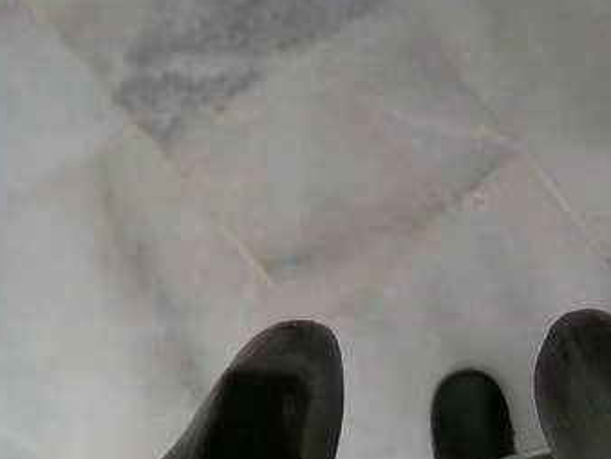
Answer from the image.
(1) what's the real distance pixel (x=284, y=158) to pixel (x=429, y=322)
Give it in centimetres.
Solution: about 20.1 centimetres
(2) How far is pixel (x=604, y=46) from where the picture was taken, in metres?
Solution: about 0.644 metres
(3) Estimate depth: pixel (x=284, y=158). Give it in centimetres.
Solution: about 69.0 centimetres
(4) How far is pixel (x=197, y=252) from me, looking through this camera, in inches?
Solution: about 27.6 inches
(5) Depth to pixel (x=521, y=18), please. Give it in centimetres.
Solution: about 65.8 centimetres
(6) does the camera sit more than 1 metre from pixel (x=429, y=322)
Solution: nope
